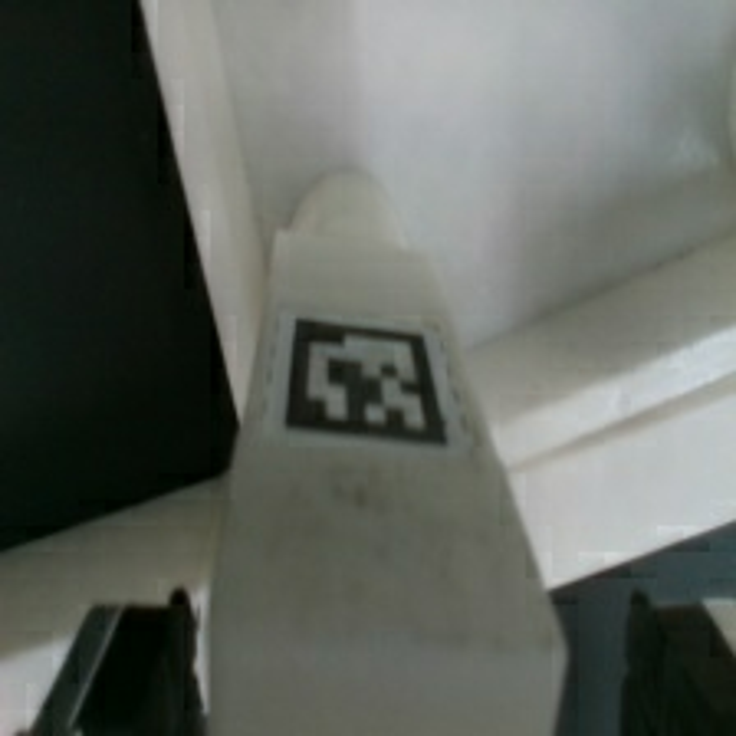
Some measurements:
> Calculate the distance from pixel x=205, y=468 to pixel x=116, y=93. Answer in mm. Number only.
58
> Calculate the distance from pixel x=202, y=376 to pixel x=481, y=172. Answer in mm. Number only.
78
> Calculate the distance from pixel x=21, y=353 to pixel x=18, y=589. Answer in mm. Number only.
35
